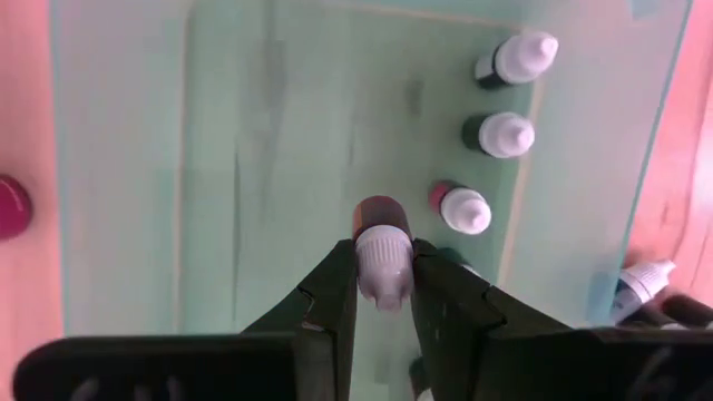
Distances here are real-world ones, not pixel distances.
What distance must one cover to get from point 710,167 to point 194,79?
0.259m

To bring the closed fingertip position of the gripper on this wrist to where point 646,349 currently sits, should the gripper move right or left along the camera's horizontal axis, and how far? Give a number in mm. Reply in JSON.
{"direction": "right", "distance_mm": 18}

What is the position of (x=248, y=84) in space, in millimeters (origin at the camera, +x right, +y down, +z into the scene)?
(-50, -54, 171)

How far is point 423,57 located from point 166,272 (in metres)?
0.168

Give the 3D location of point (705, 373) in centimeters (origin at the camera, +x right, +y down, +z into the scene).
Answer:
(3.5, 1.7, 3.6)

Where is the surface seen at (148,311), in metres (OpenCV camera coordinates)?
(-0.109, 0.060, 0.191)

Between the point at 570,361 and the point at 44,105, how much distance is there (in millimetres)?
226

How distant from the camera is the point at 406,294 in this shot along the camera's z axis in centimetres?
9.2

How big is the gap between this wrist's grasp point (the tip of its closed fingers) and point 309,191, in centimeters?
8.2

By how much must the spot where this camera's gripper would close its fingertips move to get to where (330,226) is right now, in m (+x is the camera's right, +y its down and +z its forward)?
(-0.023, -0.004, 0.075)

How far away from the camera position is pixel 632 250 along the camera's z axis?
0.618 ft

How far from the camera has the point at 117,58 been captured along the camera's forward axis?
0.168m

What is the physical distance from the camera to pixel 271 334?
0.121 feet

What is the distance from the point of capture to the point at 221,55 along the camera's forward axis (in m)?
0.169

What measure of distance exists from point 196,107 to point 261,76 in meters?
0.035

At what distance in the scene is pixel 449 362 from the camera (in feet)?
0.245

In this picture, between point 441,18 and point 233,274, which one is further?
point 233,274

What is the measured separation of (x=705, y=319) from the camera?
17.4 centimetres

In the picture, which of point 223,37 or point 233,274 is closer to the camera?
point 223,37

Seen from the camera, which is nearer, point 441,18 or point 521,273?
point 441,18

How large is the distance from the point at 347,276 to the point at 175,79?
143 millimetres

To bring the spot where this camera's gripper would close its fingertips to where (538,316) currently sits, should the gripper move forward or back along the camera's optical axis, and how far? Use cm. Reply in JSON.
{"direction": "back", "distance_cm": 4.5}

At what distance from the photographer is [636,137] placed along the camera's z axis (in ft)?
0.584

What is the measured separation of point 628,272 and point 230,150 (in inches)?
8.16

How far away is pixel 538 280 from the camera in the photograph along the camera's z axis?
191mm
